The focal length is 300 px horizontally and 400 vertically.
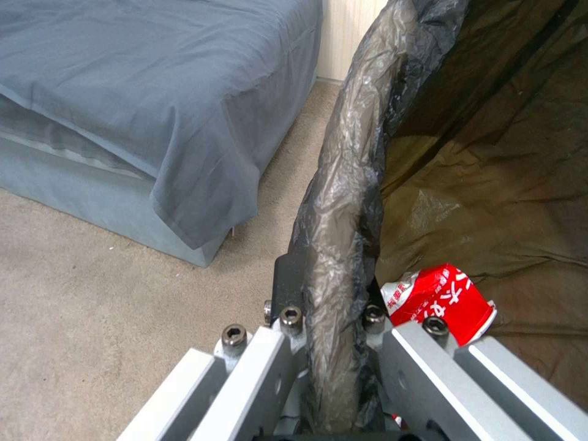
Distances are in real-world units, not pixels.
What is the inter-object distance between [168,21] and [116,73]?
0.195 metres

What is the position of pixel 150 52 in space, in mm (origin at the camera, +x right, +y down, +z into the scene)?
(-241, -219, 507)

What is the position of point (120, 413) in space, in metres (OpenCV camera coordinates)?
(-0.263, 0.218, 0.457)

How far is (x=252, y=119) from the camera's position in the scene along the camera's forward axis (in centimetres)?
52.9

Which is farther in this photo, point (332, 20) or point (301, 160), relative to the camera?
point (332, 20)

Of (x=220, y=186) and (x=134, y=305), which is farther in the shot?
(x=134, y=305)

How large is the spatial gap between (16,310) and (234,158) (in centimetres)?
47.7

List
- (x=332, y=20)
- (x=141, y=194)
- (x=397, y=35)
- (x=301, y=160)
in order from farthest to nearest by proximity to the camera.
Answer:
(x=332, y=20) → (x=301, y=160) → (x=141, y=194) → (x=397, y=35)

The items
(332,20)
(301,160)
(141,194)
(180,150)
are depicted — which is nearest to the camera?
(180,150)

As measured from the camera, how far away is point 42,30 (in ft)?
1.864

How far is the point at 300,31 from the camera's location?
70.9cm

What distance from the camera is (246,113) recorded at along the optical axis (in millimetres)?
508

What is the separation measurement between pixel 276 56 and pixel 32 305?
1.930 ft

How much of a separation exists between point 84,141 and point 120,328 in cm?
25.0

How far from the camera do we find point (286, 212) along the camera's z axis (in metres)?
0.707

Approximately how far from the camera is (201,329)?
537 mm

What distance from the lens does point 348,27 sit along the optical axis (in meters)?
0.983

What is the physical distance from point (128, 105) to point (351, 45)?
795mm

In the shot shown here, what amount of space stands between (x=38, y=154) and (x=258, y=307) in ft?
1.617

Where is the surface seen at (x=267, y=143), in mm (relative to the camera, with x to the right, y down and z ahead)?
(-51, -126, 617)

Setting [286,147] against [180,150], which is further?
[286,147]

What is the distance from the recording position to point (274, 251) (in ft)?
2.108

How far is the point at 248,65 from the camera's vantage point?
1.680 feet
